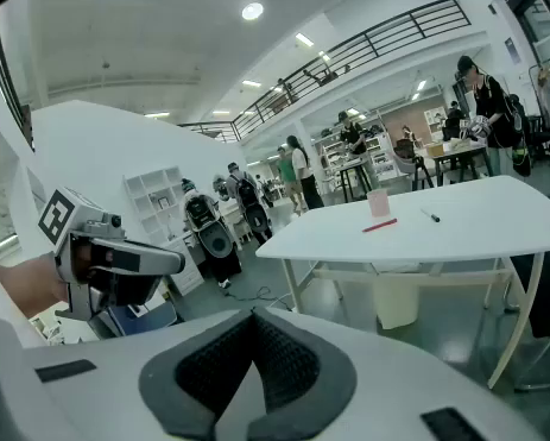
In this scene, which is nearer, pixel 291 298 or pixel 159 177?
pixel 291 298

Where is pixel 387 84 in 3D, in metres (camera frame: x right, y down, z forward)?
(3.119, -3.582, 3.784)

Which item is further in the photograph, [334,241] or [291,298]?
[291,298]

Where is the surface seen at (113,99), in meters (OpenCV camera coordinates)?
(-5.430, -4.224, 3.993)

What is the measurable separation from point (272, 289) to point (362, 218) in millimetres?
1348

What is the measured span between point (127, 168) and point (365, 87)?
18.198 feet

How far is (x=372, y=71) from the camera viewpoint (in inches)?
129.91

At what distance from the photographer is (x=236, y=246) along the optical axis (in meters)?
3.380

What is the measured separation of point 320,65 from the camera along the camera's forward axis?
12.849 feet

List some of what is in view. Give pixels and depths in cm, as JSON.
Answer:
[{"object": "pen holder", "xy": [379, 202], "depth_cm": 71.2}]

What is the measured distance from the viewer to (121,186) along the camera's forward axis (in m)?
2.035

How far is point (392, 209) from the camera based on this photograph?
0.747 m

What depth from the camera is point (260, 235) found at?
2981 mm

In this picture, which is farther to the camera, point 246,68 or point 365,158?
point 246,68

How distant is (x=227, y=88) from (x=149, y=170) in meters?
5.357

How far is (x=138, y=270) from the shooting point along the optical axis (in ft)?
0.496

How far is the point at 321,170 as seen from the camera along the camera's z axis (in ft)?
16.663

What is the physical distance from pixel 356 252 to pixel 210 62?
7.060 m
